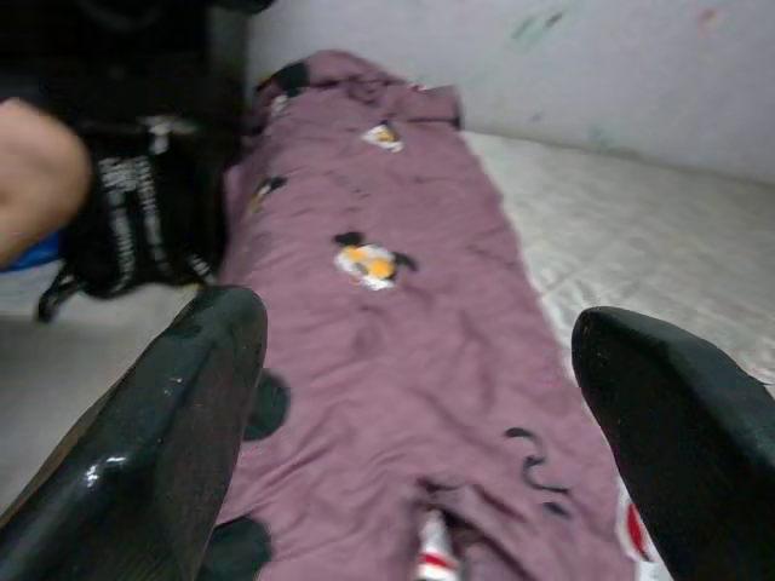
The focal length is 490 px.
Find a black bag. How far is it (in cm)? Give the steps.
Pixel: (141, 230)
Edges: (119, 123), (132, 289)
Apparent span = sqrt((132 - 119)^2 + (289 - 123)^2) = 167 px
Actual span: about 36.7 cm
Depth = focal length * actual span / apparent span = 490 * 36.7 / 167 = 107.7 cm
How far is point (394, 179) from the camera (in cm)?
92.6
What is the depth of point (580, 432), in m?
0.50
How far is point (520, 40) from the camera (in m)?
1.26
